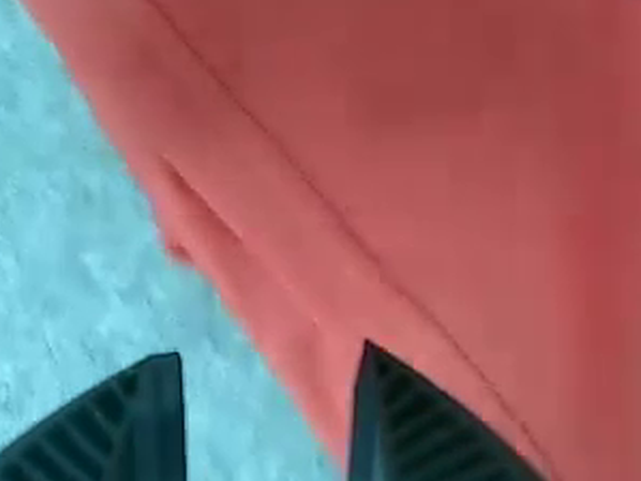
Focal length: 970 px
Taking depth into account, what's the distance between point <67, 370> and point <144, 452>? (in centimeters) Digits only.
9.7
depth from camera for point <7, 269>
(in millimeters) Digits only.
207
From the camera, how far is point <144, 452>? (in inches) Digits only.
4.6
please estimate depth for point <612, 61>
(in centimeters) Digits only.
18.0
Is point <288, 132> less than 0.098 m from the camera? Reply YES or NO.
NO
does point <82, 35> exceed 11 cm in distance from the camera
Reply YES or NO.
YES
